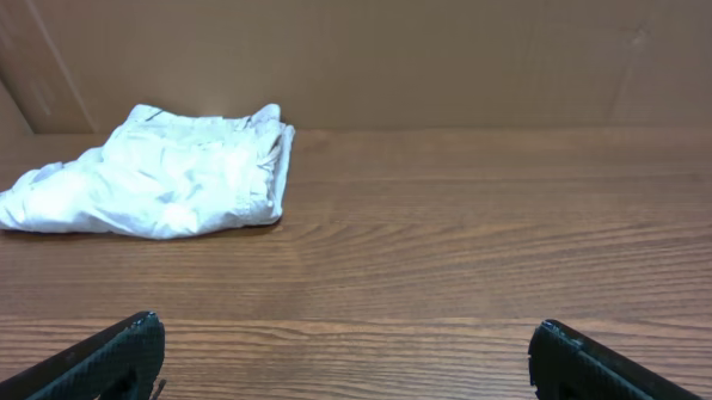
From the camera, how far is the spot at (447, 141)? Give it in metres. 0.55 m
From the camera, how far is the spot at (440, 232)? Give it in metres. 0.38 m
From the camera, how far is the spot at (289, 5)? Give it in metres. 0.50 m
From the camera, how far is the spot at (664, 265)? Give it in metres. 0.34 m
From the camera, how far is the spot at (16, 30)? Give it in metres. 0.53 m
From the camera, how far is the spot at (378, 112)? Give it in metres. 0.58 m
